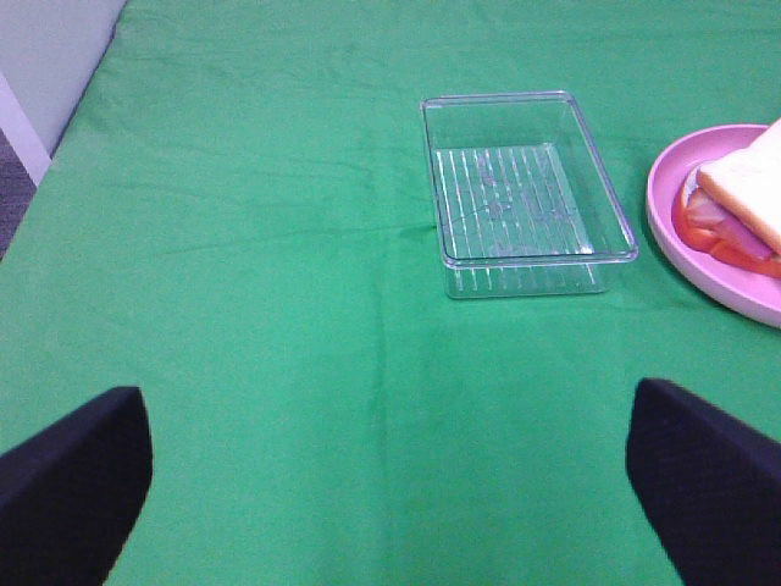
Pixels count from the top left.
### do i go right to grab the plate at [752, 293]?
yes

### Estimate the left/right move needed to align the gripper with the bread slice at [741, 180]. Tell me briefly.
From here, 26.0 centimetres to the right.

